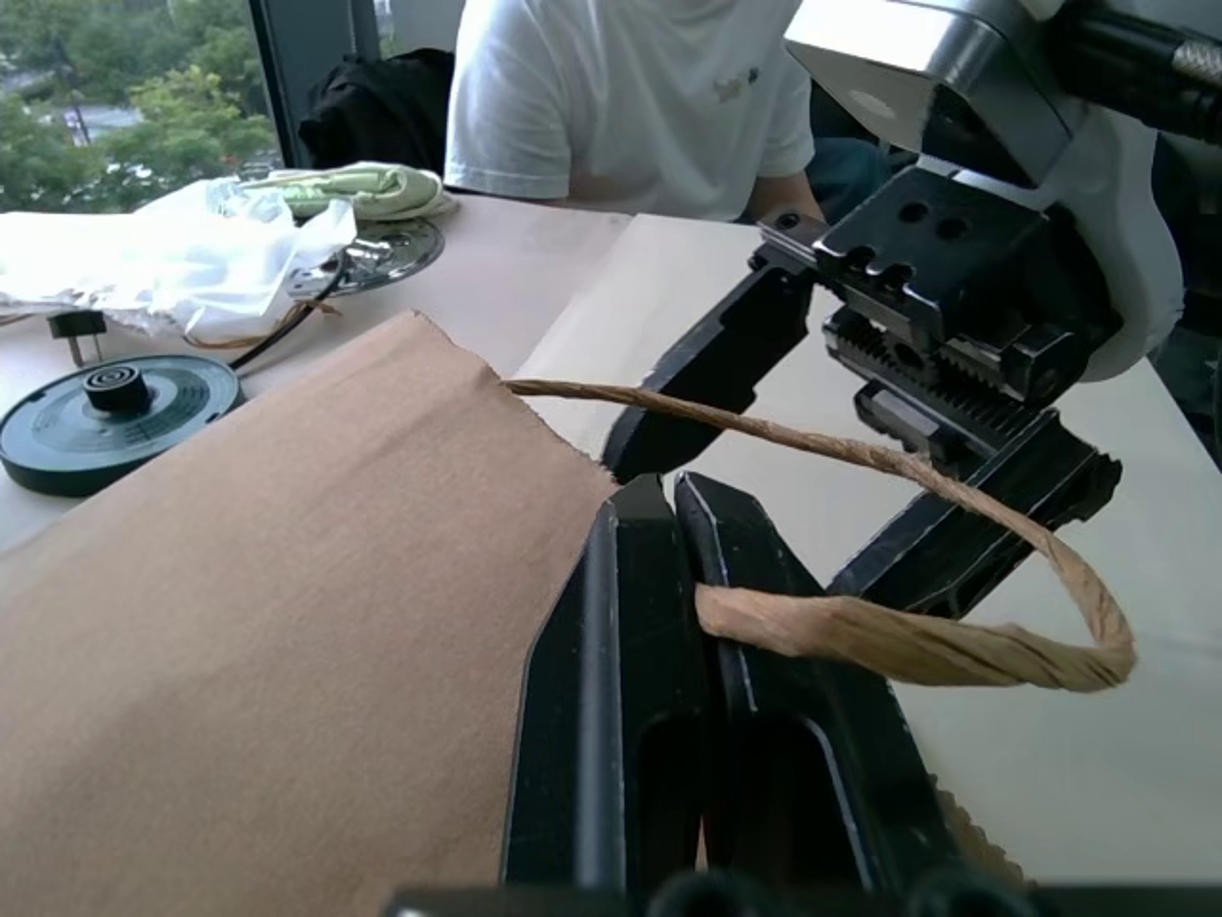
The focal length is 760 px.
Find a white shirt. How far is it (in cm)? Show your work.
Pixel: (631, 106)
Endpoints: (451, 109), (806, 109)
Size in the image = 806 - 451 = 355 px
True size: about 40.1 cm
Depth = focal length * true size / size in the image = 760 * 40.1 / 355 = 85.8 cm
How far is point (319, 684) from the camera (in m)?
0.104
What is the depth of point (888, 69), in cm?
12.2
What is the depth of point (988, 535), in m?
0.133
